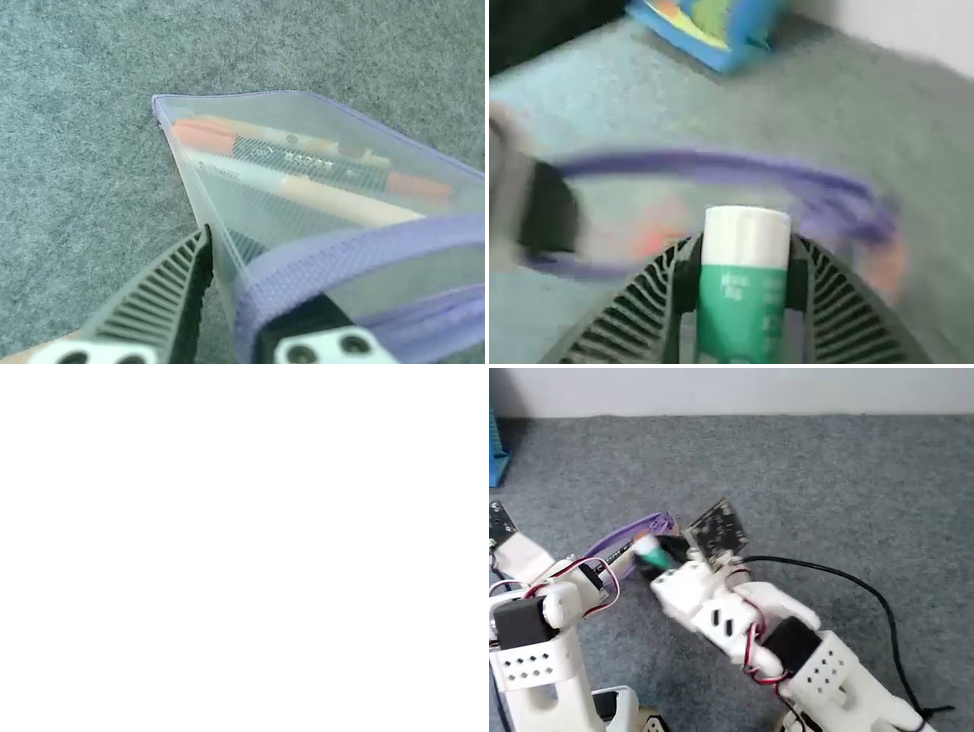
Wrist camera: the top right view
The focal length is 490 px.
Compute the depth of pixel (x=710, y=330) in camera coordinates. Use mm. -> Maybe 116 millimeters.
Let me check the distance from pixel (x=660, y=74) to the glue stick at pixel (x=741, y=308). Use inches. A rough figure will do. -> Estimated: 18 inches.
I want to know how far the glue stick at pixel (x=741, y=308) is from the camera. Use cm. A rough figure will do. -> Roughly 11 centimeters.
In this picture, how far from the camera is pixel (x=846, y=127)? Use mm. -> Close to 437 millimeters.
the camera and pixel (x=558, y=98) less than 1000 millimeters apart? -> yes
